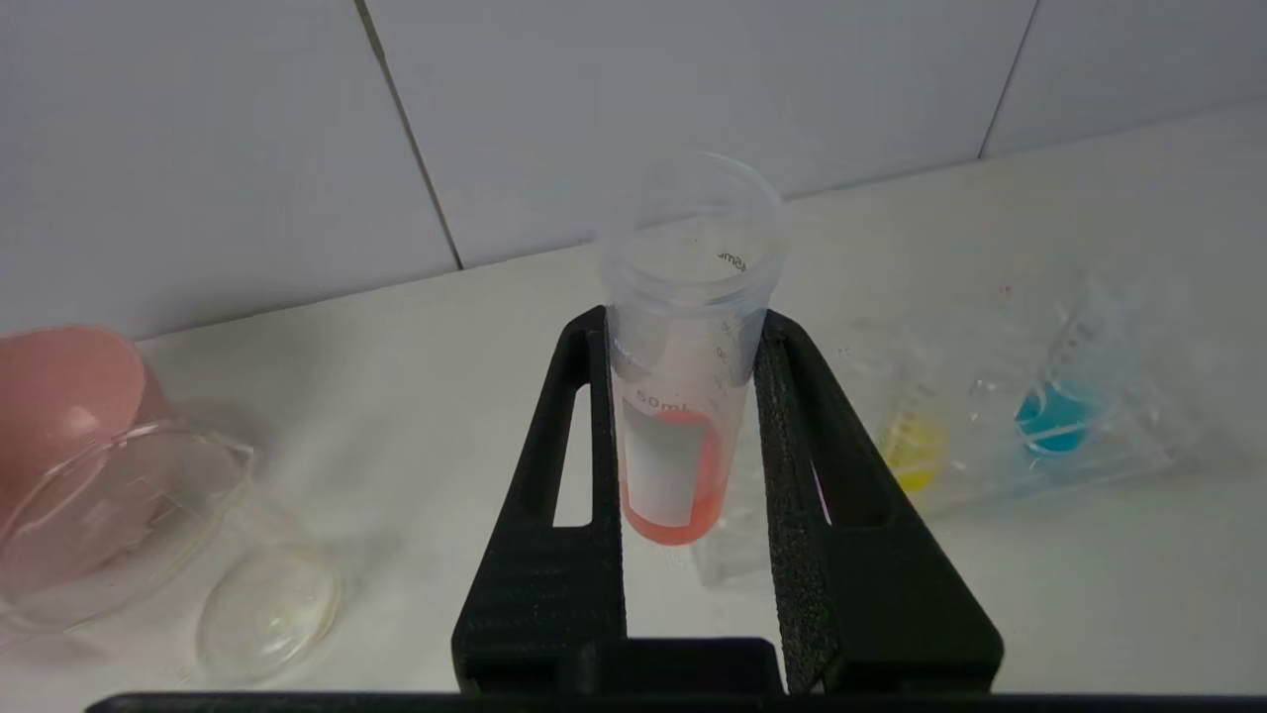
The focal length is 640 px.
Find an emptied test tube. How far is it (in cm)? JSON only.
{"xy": [670, 323], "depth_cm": 10.4}
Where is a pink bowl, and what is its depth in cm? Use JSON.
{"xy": [81, 392], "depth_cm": 36.0}
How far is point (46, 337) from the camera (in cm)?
34.4
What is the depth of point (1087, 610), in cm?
27.8
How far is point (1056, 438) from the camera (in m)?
0.288
